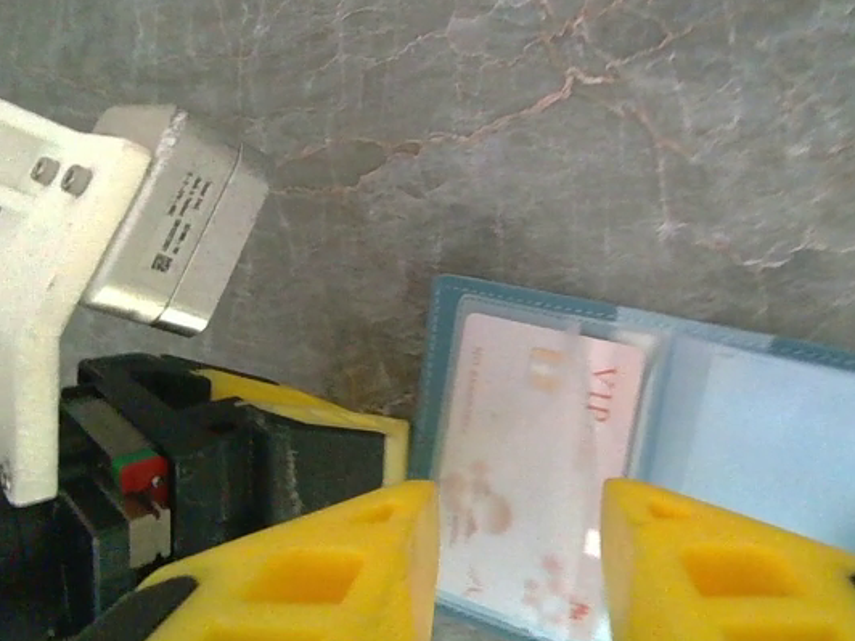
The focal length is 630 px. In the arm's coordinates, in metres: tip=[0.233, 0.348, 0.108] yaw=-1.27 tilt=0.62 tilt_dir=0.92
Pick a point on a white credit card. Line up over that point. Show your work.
White credit card: pixel (545, 400)
Spot straight below the gripper: (643, 408)
Offset right in the image ≈ -0.029 m
Offset up in the image ≈ 0.001 m
Image right, in the arm's axes = (cos(yaw), sin(yaw)) = (cos(-1.27), sin(-1.27)) = (0.296, -0.955)
Image up, in the arm's axes = (-sin(yaw), cos(yaw)) = (0.955, 0.296)
Move = offset right · image right + offset up · image up = -0.029 · (0.296, -0.955) + 0.001 · (0.955, 0.296) = (-0.008, 0.028) m
Target = tip + move = (0.233, 0.348) + (-0.008, 0.028) = (0.225, 0.376) m
Distance to move = √((-0.008)² + 0.028²) = 0.029 m
Lined up to begin with (within 0.02 m)? 0.029 ≥ 0.02, so no
